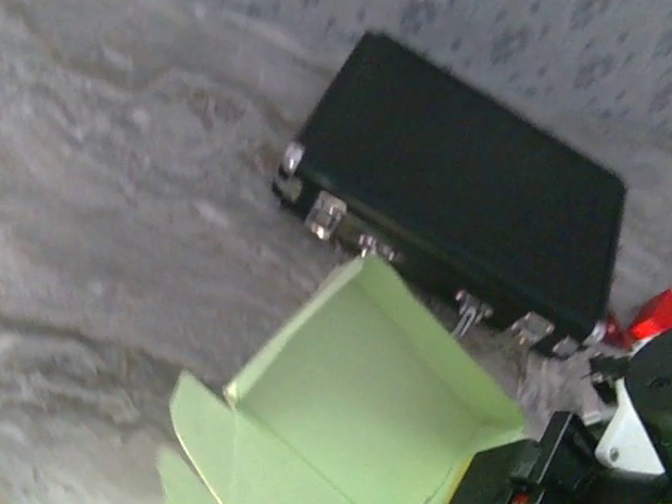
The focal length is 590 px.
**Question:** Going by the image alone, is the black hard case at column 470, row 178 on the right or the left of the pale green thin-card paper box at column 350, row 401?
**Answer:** right

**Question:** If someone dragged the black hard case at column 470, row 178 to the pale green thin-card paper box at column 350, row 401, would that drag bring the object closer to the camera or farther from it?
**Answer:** closer

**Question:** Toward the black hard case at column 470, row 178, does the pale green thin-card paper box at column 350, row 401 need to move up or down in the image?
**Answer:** up

